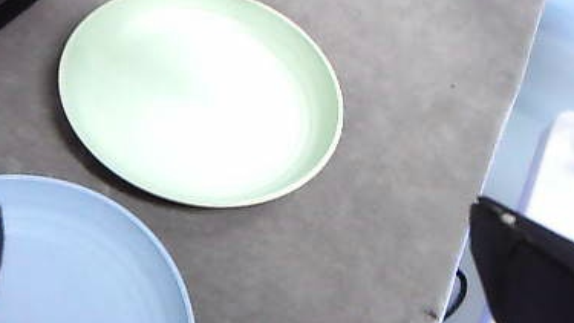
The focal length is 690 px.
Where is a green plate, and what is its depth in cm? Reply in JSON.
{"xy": [198, 91], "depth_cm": 50.7}
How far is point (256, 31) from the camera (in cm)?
55.8
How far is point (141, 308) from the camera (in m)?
0.385
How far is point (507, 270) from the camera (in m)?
0.117
